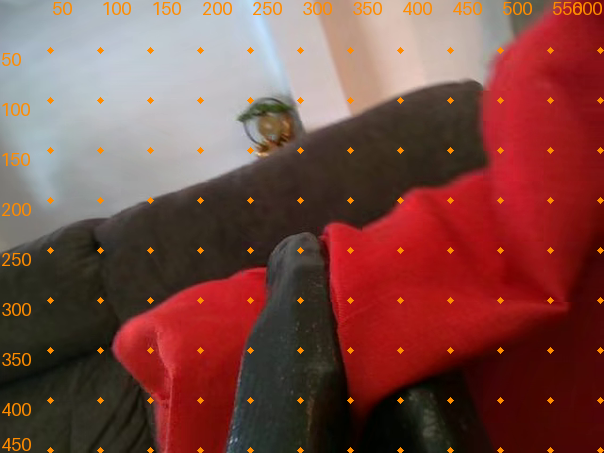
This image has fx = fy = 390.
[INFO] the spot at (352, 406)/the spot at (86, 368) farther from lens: The spot at (86, 368).
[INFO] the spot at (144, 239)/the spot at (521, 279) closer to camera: The spot at (521, 279).
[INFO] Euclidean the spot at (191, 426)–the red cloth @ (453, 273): 5 cm.
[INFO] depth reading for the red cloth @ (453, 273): 6 cm.
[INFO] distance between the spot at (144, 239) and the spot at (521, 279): 61 cm.
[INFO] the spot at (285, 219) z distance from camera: 56 cm.
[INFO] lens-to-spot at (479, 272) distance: 7 cm.
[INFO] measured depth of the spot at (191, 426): 7 cm.
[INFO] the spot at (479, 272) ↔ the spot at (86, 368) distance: 76 cm.
